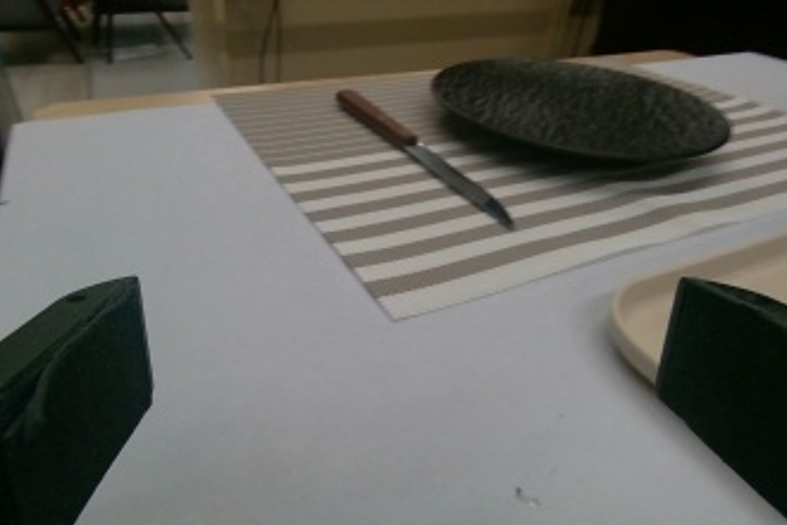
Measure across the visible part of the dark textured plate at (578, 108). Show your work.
Physical size: about 20.1 cm
Opposite edges: (433, 92), (729, 129)
Size in pixels = sqrt((729 - 433)^2 + (129 - 92)^2) = 298 px
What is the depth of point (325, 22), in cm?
156.9
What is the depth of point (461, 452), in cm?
16.5
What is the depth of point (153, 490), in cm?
15.2
